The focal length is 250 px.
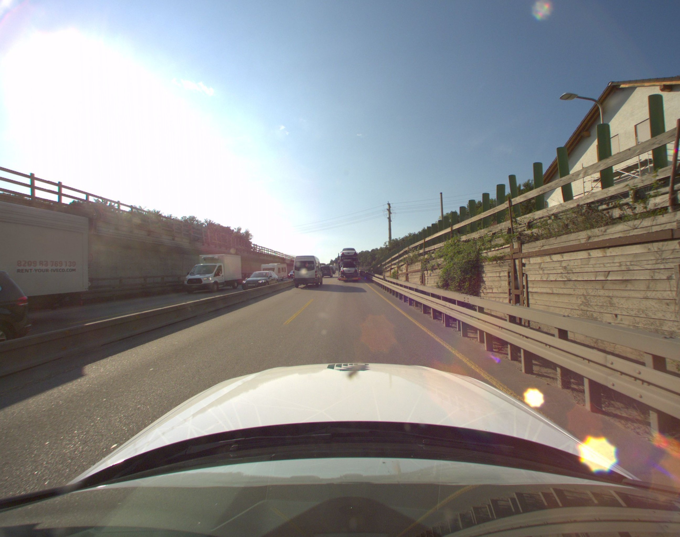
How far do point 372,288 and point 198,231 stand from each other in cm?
1933

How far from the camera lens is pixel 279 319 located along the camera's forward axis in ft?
26.1

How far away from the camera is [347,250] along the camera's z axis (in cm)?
2751

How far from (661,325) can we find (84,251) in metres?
14.0

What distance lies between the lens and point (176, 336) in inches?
236

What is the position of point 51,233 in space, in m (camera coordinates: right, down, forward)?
(-9.00, -1.02, 7.80)

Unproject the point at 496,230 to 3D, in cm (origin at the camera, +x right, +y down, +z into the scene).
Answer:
(395, -93, 663)

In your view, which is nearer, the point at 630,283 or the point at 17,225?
the point at 630,283

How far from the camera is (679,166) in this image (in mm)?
3002

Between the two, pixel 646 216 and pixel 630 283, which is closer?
pixel 646 216

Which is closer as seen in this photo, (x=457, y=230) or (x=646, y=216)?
(x=646, y=216)

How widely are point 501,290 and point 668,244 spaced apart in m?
3.29

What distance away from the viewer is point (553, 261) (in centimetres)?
458

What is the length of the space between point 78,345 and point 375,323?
633 cm

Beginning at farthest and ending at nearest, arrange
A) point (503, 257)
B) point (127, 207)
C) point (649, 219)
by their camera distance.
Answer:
1. point (127, 207)
2. point (503, 257)
3. point (649, 219)

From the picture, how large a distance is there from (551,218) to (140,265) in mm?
25238

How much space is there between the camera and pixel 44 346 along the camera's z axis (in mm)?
4306

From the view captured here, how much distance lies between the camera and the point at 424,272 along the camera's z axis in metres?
10.9

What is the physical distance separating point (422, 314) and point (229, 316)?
21.3 feet

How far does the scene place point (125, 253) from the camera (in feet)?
61.4

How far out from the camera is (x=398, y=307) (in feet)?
33.4

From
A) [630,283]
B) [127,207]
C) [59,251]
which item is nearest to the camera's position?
[630,283]

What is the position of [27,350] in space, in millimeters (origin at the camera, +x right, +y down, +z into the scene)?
(-5061, 1324, 4061)
